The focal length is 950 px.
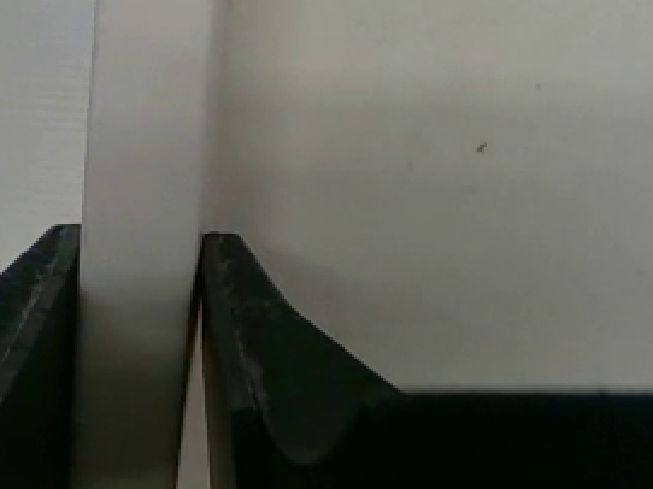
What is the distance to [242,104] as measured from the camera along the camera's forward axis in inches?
5.90

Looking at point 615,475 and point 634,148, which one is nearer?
point 615,475

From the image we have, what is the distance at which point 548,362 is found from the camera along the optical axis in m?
0.17

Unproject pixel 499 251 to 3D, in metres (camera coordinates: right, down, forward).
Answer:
(0.028, 0.001, 0.163)

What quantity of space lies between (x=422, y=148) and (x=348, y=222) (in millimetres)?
17

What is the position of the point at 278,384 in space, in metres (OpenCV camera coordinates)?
(-0.005, 0.012, 0.087)

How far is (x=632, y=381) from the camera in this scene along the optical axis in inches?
6.84

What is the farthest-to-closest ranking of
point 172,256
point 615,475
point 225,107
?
point 225,107 → point 172,256 → point 615,475

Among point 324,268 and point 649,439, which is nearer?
point 649,439

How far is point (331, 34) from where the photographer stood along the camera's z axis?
0.491ft

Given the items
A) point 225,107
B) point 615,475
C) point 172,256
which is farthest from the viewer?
point 225,107

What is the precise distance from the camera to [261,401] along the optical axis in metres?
0.08

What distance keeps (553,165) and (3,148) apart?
0.29 metres

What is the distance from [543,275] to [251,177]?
52 millimetres

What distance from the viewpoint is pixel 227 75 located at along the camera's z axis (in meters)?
0.15

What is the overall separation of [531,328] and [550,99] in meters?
0.04

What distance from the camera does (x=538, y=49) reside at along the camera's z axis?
0.16 m

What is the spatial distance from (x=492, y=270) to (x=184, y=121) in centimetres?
6.6

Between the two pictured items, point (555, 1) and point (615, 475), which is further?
point (555, 1)

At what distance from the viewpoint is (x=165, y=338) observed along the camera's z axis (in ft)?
0.41

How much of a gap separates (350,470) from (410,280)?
0.393ft

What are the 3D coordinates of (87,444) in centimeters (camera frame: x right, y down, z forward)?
(-3.2, 2.7, 12.6)

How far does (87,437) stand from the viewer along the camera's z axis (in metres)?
0.13
